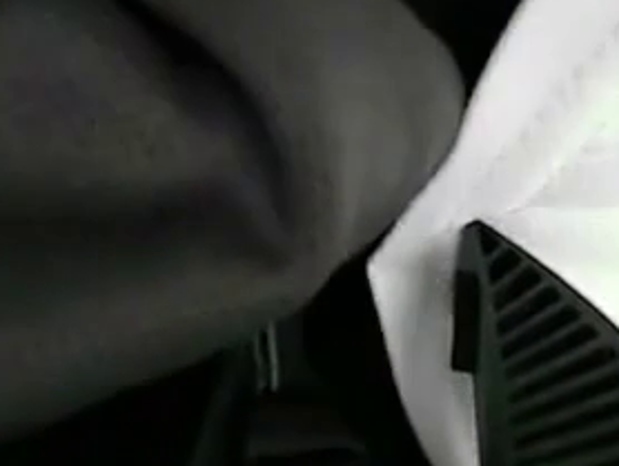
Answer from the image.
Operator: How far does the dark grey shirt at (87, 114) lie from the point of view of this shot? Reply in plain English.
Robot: The camera is 3.6 inches from the dark grey shirt at (87, 114).
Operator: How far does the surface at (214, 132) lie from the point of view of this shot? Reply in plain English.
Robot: The camera is 3.8 inches from the surface at (214, 132).
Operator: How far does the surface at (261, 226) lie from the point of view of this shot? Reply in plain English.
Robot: The camera is 4.0 inches from the surface at (261, 226).
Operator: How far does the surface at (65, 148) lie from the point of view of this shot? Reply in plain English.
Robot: The camera is 3.6 inches from the surface at (65, 148).
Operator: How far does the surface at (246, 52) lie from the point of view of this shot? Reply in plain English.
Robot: The camera is 3.7 inches from the surface at (246, 52).
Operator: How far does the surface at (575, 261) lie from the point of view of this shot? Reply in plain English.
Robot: The camera is 5.4 inches from the surface at (575, 261).
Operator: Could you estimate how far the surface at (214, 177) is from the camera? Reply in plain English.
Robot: 3.8 inches or so.
